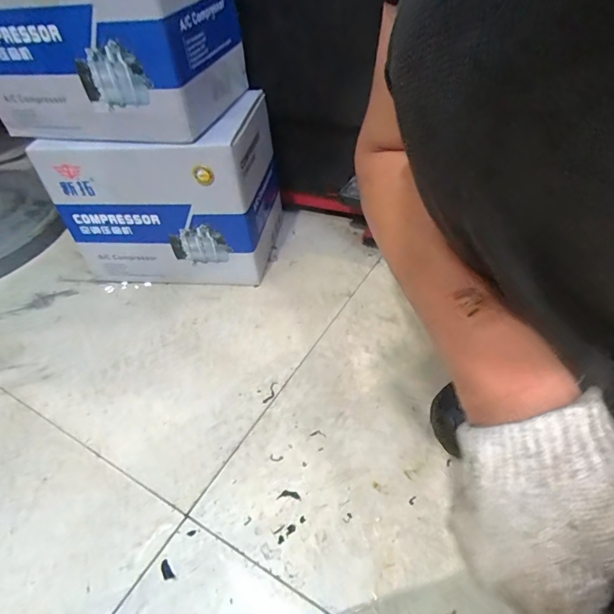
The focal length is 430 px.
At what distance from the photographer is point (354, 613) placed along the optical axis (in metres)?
0.35

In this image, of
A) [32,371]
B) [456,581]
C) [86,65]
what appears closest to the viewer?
[456,581]

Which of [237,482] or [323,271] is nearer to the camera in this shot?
[237,482]

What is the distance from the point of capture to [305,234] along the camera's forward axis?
29.60 inches

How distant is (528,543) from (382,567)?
22.5cm

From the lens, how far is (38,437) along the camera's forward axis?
19.44 inches

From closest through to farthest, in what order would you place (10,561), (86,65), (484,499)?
(484,499)
(10,561)
(86,65)

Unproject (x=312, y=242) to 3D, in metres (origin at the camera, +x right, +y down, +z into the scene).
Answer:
(0.010, -0.109, 0.732)

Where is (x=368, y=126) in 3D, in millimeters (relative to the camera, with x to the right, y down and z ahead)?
(49, -144, 347)

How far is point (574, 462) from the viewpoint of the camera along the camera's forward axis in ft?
0.61

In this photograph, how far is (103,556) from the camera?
0.40 metres

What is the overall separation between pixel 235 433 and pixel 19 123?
0.48 m

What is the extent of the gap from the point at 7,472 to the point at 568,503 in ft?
1.72

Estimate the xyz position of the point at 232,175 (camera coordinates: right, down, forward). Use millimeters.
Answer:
(-91, -162, 534)

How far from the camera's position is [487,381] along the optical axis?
0.753 ft

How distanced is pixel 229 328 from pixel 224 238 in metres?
0.12

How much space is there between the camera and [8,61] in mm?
499

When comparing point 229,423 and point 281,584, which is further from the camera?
point 229,423

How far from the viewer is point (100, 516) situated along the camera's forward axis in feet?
1.38

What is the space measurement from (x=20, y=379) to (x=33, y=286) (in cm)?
20.2

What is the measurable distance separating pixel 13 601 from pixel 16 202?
2.340 ft

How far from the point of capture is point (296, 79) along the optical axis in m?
0.60

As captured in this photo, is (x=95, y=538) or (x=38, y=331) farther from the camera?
(x=38, y=331)
